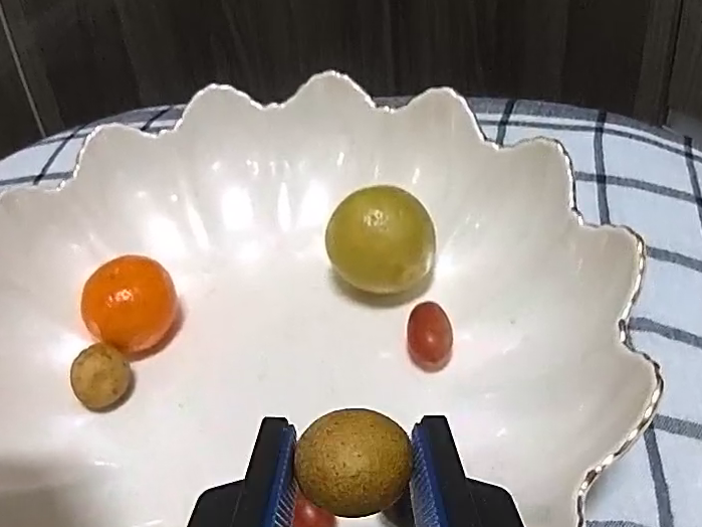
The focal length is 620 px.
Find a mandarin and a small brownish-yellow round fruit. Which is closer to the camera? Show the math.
Mandarin: pixel (131, 303), depth ~ 25.4 cm
Small brownish-yellow round fruit: pixel (352, 461), depth ~ 10.6 cm
Depths: 10.6 < 25.4
Answer: small brownish-yellow round fruit
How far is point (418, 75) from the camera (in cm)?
76.5
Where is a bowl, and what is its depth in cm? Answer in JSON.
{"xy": [604, 259], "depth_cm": 21.7}
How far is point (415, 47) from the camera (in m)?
0.74
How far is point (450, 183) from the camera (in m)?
0.29
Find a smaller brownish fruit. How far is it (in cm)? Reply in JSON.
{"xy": [101, 376], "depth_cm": 23.9}
